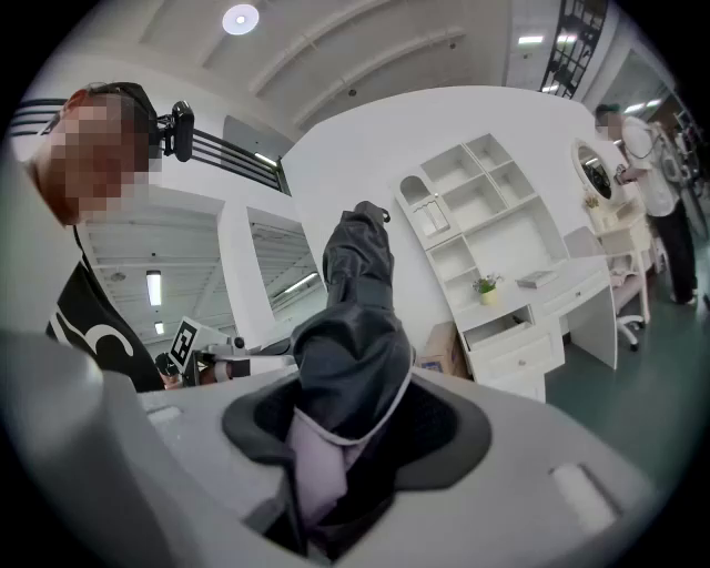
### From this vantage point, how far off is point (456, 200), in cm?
roughly 126.0 centimetres

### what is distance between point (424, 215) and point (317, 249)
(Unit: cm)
roughly 126.6 centimetres

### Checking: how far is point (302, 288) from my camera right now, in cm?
roughly 476.5 centimetres

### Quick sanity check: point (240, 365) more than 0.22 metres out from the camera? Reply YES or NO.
NO

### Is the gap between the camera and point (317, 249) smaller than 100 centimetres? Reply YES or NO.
NO

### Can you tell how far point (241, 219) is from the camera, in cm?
roughly 132.4 centimetres

